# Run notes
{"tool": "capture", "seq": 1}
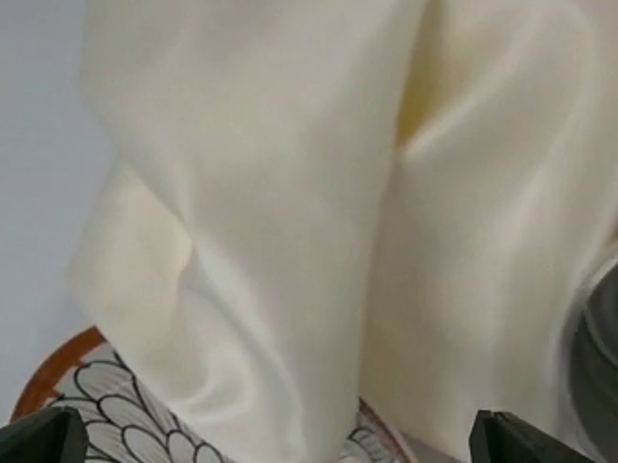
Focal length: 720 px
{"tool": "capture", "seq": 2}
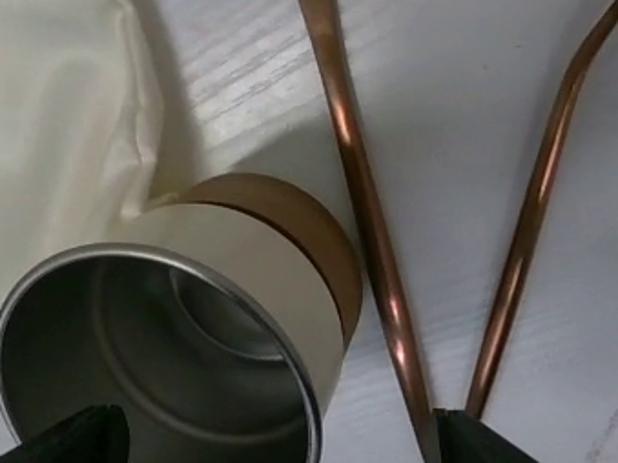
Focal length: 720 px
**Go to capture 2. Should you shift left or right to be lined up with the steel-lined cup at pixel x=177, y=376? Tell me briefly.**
Pretty sure it's left.

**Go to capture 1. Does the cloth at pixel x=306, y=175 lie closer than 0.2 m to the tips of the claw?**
Yes.

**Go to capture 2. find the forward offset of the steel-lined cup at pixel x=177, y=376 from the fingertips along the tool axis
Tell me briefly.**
That'd be 0.049 m.

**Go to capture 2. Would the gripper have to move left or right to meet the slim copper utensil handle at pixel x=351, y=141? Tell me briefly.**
The answer is right.

